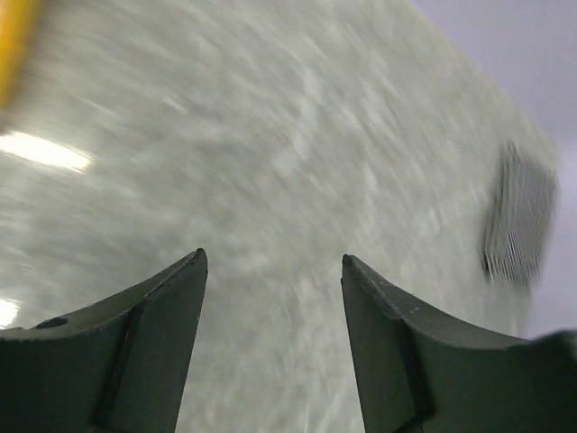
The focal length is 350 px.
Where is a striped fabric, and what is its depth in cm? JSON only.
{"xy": [517, 229], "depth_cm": 68.8}
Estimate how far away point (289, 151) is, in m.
0.401
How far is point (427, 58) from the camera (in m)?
0.518
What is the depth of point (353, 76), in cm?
44.4
